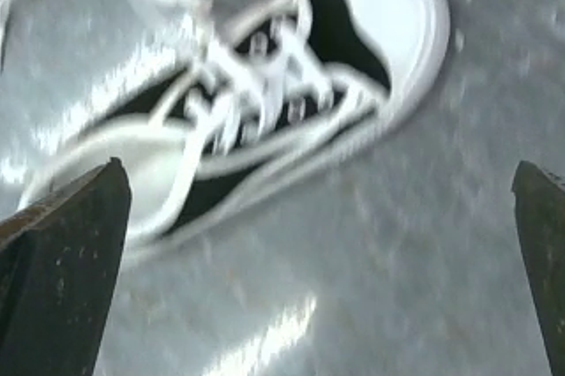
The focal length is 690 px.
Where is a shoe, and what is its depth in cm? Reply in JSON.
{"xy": [329, 62], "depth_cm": 35.1}
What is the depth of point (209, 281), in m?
0.395
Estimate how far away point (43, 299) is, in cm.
10.5
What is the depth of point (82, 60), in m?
0.408
